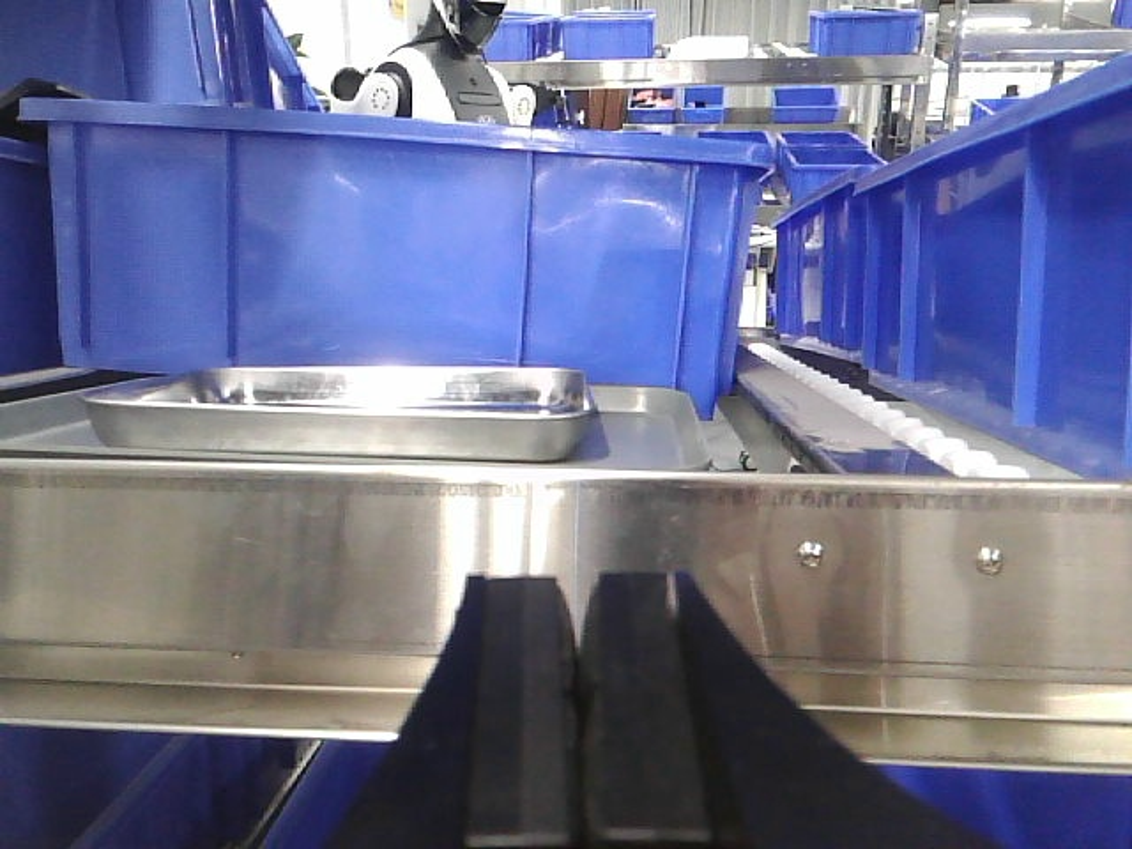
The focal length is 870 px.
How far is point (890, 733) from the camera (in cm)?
28.8
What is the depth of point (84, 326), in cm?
57.1
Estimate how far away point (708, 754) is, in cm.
7.9
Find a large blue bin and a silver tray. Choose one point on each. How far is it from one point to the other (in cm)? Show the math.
Large blue bin: pixel (234, 237), depth ~ 55.7 cm
Silver tray: pixel (315, 425), depth ~ 36.4 cm
Difference in the image plane ~ 15.4 cm
Depth difference = 55.7 - 36.4 = 19.3 cm
Straight-line distance = sqrt(difference in the image plane**2 + depth difference**2) = sqrt(15.4**2 + 19.3**2) = 24.7 cm
